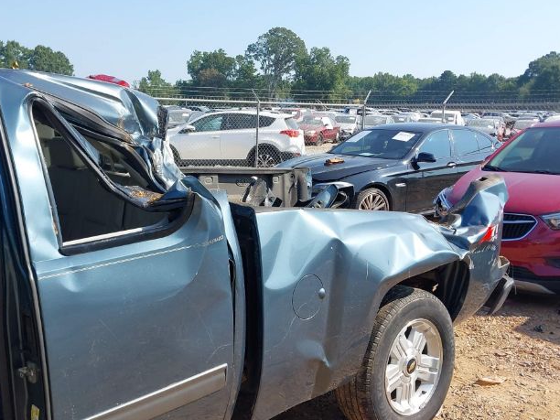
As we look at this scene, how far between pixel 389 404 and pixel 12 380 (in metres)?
1.88

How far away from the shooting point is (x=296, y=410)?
11.7 ft

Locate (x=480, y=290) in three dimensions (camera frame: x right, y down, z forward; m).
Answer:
(1.20, 0.48, 3.68)

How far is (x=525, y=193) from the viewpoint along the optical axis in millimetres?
5554

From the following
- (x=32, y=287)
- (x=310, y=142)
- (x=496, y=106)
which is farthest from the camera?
(x=310, y=142)

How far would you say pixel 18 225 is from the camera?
6.16ft

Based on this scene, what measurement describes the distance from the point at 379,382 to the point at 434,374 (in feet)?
1.51

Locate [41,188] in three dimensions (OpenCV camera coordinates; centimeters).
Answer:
(-79, -7, 196)

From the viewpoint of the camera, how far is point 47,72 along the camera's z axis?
2398 mm

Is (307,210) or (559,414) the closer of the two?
(307,210)

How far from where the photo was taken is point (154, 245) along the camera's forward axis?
217 centimetres

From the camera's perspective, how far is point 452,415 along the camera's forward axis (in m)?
3.54

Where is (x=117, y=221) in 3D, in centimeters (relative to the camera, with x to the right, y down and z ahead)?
(-69, 5, 251)

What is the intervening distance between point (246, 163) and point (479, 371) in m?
10.8

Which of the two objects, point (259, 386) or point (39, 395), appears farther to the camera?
point (259, 386)

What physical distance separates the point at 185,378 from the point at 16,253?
2.55ft

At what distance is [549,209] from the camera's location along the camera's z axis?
5288 millimetres

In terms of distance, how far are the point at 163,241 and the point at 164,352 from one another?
0.40 m

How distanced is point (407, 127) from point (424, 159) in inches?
48.4

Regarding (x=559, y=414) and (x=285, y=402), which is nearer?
(x=285, y=402)

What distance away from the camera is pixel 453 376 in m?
4.04

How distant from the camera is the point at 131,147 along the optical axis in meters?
2.38

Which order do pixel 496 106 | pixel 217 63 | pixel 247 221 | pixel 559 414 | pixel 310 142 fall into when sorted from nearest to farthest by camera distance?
pixel 247 221 < pixel 559 414 < pixel 496 106 < pixel 310 142 < pixel 217 63
